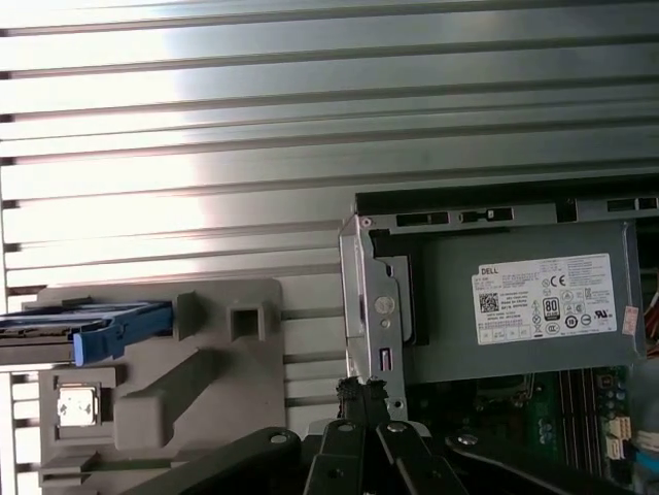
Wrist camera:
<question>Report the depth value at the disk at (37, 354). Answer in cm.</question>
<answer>21.5 centimeters</answer>
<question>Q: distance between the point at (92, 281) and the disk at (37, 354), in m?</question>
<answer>0.169 meters</answer>
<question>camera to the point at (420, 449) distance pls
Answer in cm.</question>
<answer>10.1 centimeters</answer>
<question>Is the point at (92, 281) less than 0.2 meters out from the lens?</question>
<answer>Nope</answer>
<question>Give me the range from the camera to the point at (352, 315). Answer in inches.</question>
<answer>14.2 inches</answer>
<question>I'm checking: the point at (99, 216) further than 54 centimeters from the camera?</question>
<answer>Nope</answer>
